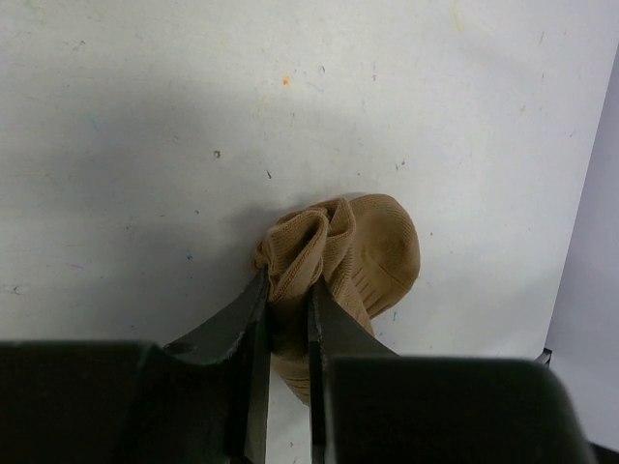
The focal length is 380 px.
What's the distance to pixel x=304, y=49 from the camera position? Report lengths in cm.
That's 15.8 cm.

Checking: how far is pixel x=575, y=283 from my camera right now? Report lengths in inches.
I'd estimate 23.4 in.

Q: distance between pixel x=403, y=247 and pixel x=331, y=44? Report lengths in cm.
Close to 10.5 cm.

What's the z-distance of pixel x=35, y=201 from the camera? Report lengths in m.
I'd say 0.107 m.

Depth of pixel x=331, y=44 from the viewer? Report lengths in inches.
Close to 6.6 in.

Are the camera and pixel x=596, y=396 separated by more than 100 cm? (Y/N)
N

